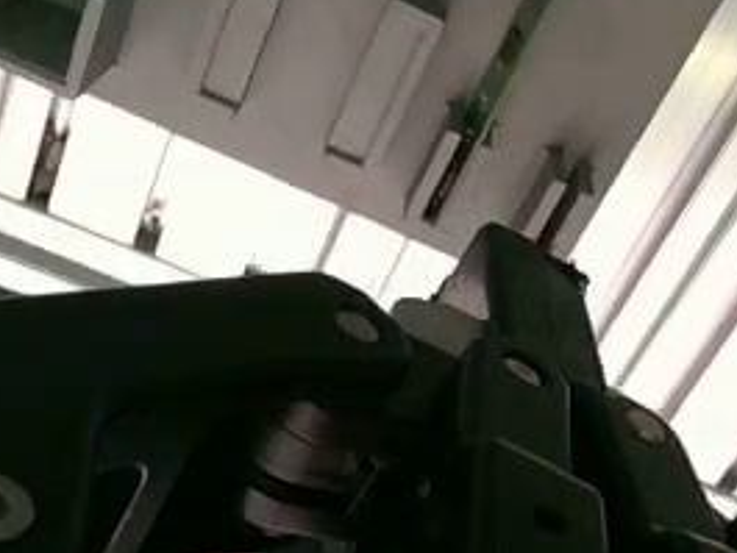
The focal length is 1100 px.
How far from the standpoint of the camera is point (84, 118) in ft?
1.243

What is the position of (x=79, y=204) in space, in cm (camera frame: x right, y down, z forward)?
(-10.0, -2.5, 39.4)

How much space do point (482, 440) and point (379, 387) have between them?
0.051 ft

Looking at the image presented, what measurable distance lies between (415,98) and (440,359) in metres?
0.236

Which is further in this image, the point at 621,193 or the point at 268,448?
the point at 621,193

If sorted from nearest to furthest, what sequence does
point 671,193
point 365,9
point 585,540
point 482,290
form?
1. point 585,540
2. point 482,290
3. point 365,9
4. point 671,193

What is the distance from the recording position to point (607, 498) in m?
0.114

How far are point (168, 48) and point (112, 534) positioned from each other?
0.279 meters

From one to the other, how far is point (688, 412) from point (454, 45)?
16.6 cm

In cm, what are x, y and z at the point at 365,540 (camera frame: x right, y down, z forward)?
(0.0, 2.7, 11.0)

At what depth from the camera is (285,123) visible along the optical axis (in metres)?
0.362

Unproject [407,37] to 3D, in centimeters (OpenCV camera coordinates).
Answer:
(1.2, -7.1, 33.7)

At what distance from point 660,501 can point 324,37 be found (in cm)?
26.0

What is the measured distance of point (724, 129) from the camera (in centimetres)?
35.6

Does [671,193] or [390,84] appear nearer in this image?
[390,84]

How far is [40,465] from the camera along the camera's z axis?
7.9cm

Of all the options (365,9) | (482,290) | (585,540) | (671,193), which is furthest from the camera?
(671,193)

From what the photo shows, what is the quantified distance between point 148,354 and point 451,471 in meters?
0.029

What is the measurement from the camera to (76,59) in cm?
32.0

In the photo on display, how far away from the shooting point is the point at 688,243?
37.6 cm

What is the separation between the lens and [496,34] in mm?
342

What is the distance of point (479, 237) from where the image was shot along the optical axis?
6.62 inches

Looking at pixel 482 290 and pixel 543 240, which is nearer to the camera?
pixel 482 290
